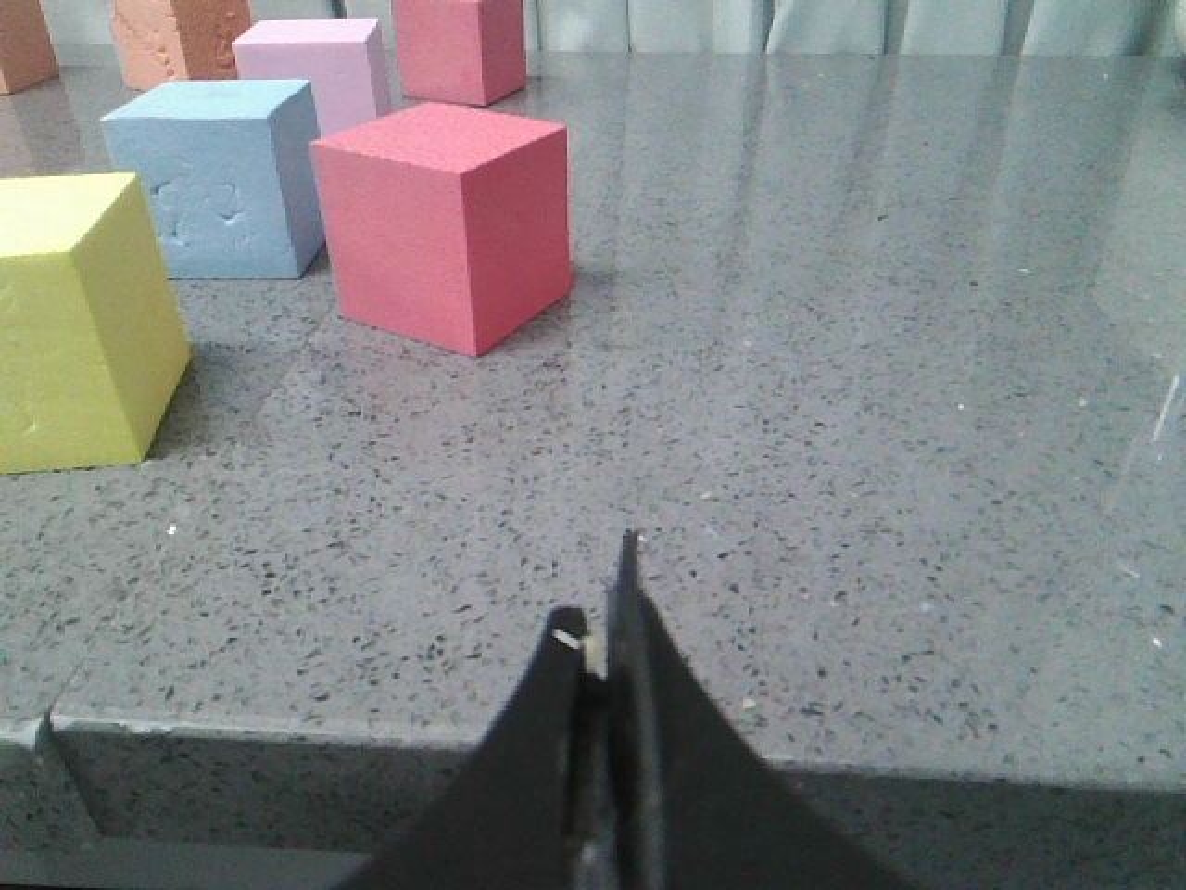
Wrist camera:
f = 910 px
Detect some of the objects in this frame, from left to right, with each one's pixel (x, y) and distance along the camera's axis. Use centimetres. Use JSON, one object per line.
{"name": "yellow block", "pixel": [95, 351], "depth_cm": 23.2}
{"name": "light blue block", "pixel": [223, 167], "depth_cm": 33.1}
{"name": "pink block", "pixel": [343, 60], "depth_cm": 43.9}
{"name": "pink block", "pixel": [447, 227], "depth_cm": 27.8}
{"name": "pink block", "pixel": [447, 50], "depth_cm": 55.4}

